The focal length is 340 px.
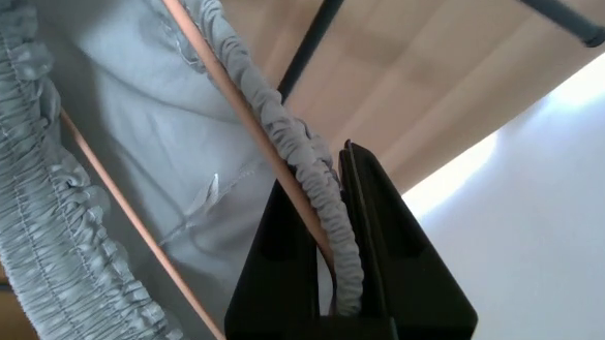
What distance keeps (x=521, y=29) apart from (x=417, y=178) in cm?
51.6

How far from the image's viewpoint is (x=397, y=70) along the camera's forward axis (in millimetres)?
810

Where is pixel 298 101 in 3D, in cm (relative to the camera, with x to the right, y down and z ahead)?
(-1.1, -18.2, 89.6)

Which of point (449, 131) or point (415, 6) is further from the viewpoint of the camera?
point (449, 131)

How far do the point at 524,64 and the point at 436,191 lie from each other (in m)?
0.417

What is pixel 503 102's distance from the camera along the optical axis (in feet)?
2.713

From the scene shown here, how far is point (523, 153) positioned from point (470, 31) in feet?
1.125

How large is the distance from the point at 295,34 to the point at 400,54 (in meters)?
0.252

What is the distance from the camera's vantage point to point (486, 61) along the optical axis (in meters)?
0.732

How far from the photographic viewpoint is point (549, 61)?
2.396 ft

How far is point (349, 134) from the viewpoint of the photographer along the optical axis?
100.8cm

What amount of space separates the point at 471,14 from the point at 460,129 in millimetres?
346

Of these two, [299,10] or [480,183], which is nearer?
[299,10]

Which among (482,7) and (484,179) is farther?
(484,179)

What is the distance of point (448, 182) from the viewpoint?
0.984m

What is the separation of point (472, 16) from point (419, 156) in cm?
46.3

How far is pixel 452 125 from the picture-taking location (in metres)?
0.919

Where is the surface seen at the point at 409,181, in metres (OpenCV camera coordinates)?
(0.345, 0.037, 1.091)

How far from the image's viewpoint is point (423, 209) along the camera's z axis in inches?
40.93

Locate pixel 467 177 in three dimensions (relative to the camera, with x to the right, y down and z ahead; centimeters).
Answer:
(46.2, 2.0, 93.5)

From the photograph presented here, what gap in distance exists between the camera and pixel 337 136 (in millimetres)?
1024
